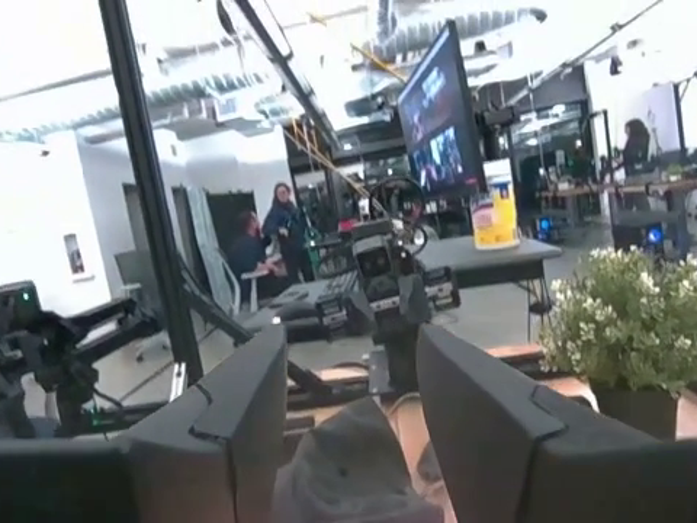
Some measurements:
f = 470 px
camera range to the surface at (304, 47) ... 4.81 m
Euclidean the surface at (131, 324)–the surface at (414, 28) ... 4.73 m
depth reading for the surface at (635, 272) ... 0.50 m
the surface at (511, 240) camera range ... 1.21 m
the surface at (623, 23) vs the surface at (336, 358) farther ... The surface at (623, 23)
